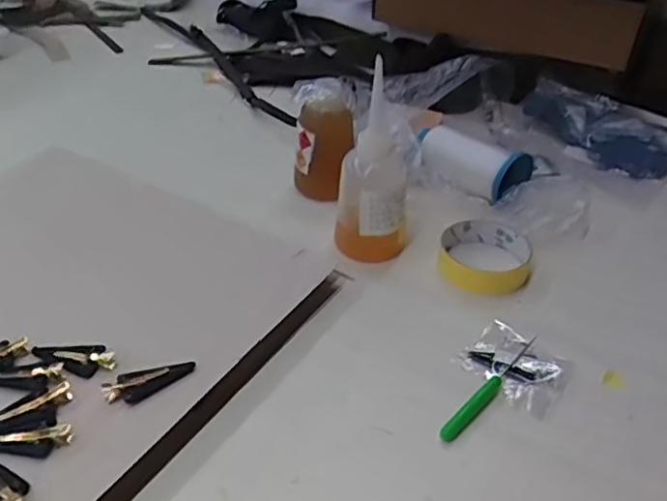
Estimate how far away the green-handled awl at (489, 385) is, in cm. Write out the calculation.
Edge pixels: (535, 338), (440, 438)
True size ≈ 10.0 cm
Size in pixels = √((535 − 440)² + (438 − 338)²) = 138 px
Focal length ≈ 620 px
Distance = focal length × true size ÷ size in pixels = 620 × 10.0 ÷ 138 = 44.9 cm
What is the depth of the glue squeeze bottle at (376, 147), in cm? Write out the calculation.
Edge pixels: (378, 54), (374, 263)
True size ≈ 17.9 cm
Size in pixels = √((378 − 374)² + (263 − 54)²) = 209 px
Distance = focal length × true size ÷ size in pixels = 620 × 17.9 ÷ 209 = 53.1 cm
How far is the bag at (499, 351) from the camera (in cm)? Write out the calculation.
Edge pixels: (467, 346), (556, 402)
True size ≈ 7.8 cm
Size in pixels = √((556 − 467)² + (402 − 346)²) = 105 px
Distance = focal length × true size ÷ size in pixels = 620 × 7.8 ÷ 105 = 46.1 cm
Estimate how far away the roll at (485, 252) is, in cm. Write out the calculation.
Edge pixels: (437, 257), (532, 257)
True size ≈ 8.7 cm
Size in pixels = 532 − 437 = 95 px
Distance = focal length × true size ÷ size in pixels = 620 × 8.7 ÷ 95 = 56.8 cm
